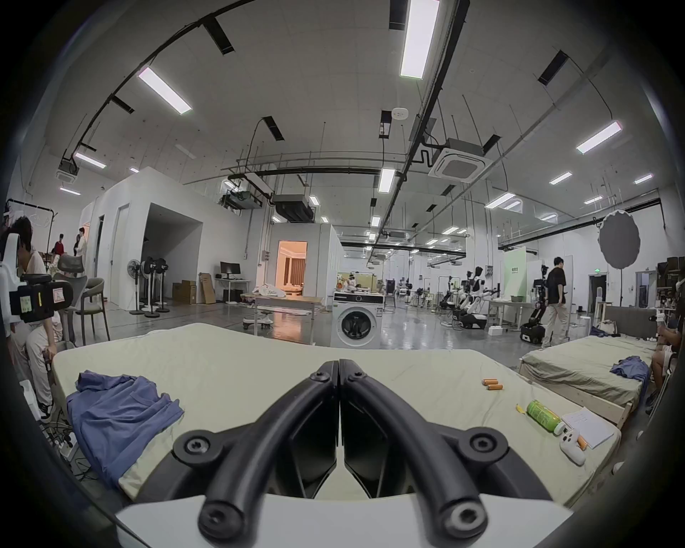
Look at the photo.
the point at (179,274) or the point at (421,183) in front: The point at (179,274)
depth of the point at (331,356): 1.0 m
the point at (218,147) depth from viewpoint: 5.3 m
